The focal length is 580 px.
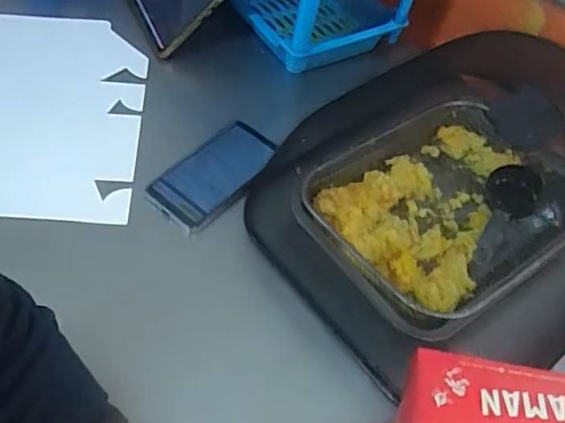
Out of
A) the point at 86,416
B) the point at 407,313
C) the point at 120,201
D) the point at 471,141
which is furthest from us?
the point at 471,141

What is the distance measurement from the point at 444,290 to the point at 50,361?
1.196 feet

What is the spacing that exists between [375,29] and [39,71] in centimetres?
47.4

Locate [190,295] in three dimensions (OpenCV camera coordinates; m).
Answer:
(-0.098, 0.089, 0.611)

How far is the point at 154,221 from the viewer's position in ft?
2.03

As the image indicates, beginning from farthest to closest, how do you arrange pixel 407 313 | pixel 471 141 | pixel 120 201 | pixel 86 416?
1. pixel 471 141
2. pixel 120 201
3. pixel 407 313
4. pixel 86 416

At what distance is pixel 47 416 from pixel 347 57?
0.67 metres

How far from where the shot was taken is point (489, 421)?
1.356ft

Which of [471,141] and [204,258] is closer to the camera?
[204,258]

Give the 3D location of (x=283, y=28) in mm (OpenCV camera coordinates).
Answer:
(1, -280, 871)

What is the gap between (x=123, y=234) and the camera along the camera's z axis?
2.015ft

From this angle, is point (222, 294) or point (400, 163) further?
point (400, 163)

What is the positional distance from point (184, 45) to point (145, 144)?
17.8cm

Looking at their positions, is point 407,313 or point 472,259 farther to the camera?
point 472,259

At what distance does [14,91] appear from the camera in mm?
707

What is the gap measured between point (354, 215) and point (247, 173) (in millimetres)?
133

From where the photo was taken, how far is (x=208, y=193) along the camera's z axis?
2.134ft

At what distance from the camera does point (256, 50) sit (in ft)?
2.69

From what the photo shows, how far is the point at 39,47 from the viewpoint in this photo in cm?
75.6

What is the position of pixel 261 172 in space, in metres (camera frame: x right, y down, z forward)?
(-0.025, -0.044, 0.657)

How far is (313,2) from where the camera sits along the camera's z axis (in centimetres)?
74.8

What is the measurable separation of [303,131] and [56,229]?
28.9 cm

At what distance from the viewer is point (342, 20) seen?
3.016 feet
